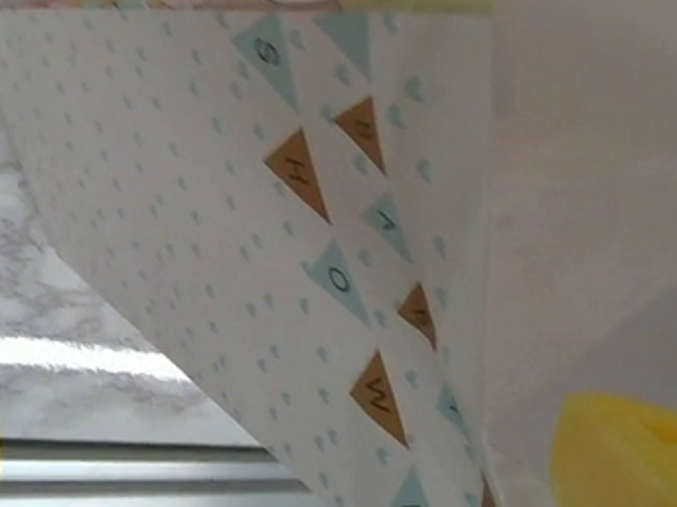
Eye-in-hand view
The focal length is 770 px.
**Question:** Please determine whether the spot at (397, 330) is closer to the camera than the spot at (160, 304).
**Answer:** yep

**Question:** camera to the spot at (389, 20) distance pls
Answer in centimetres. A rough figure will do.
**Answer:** 9 cm

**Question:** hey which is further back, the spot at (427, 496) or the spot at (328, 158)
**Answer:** the spot at (427, 496)

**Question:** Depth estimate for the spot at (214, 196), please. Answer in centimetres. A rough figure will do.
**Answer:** 16 cm

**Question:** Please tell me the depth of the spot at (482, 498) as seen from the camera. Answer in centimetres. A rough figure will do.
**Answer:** 13 cm

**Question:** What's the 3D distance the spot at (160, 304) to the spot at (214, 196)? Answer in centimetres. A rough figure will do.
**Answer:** 7 cm

